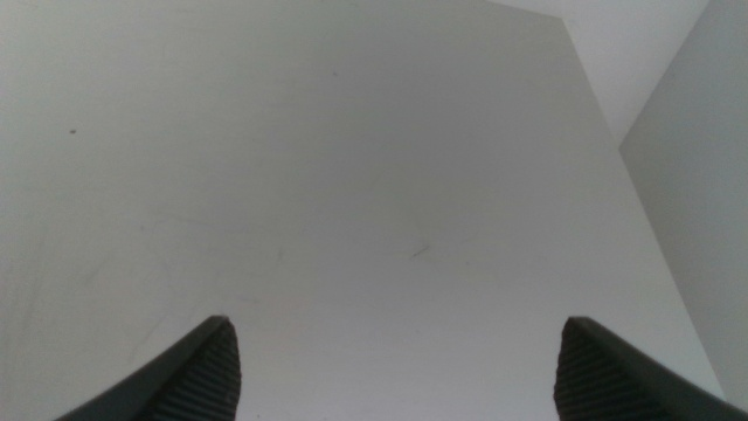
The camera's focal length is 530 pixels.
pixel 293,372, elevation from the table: 0.0 in
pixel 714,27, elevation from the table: 1.9 in
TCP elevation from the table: 4.1 in
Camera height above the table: 8.0 in
